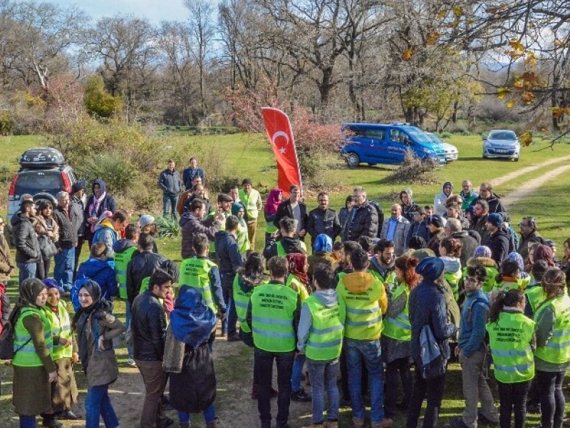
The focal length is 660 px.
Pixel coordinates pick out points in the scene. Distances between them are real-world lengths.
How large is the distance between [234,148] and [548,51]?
90.2 ft

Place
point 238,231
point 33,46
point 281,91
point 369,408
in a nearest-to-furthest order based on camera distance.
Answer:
point 369,408
point 238,231
point 281,91
point 33,46

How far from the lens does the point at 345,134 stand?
1005 inches

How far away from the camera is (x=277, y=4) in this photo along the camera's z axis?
3586cm

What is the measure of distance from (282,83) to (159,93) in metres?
18.4

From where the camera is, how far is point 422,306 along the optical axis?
5660 millimetres

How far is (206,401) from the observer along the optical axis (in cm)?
579

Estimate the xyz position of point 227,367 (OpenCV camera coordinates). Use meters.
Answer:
(-0.67, 1.79, 7.81)

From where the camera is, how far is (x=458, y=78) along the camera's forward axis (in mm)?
22492

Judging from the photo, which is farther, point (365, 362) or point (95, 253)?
point (95, 253)

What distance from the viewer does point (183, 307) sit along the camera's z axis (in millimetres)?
5628

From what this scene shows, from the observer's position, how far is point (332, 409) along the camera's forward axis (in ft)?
20.3

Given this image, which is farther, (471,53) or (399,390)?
(399,390)

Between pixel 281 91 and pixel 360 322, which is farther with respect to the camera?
pixel 281 91

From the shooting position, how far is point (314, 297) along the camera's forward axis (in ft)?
19.3

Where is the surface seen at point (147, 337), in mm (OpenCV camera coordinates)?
(-1183, 1061, 5767)

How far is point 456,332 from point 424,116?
1395 inches

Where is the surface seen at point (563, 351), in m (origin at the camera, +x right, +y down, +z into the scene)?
(2.43, 1.20, 5.74)

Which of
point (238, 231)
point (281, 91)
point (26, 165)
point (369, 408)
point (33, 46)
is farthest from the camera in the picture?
point (33, 46)

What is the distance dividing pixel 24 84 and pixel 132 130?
39.1 m

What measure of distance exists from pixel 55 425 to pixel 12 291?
4.70 metres

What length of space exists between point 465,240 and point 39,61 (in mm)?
54825

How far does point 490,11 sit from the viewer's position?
16.5 feet
